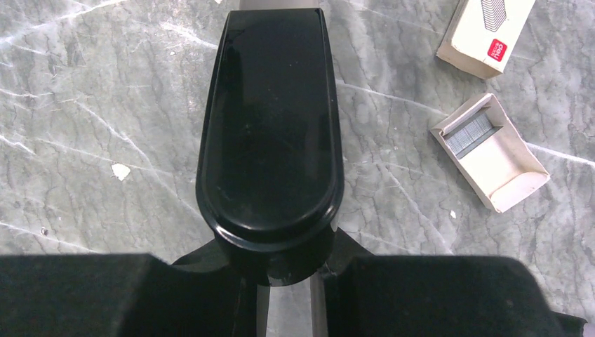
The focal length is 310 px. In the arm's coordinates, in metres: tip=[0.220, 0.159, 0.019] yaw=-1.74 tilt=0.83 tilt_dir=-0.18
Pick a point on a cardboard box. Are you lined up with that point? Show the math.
Cardboard box: at (504, 173)
Spot straight below the gripper: (292, 200)
Offset right in the picture ≈ 0.112 m
Offset up in the picture ≈ 0.014 m
Picture right, in the arm's axes = (cos(yaw), sin(yaw)) = (cos(-1.74), sin(-1.74)) = (-0.168, -0.986)
Picture up, in the arm's axes = (-sin(yaw), cos(yaw)) = (0.986, -0.168)
Move = offset right * picture right + offset up * picture up = 0.112 * (-0.168, -0.986) + 0.014 * (0.986, -0.168) = (-0.005, -0.113) m
Goal = tip + move = (0.220, 0.159) + (-0.005, -0.113) = (0.215, 0.046) m
Distance to move = sqrt((-0.005)^2 + (-0.113)^2) = 0.113 m
Lined up (within 0.02 m)? 0.113 >= 0.02, so no
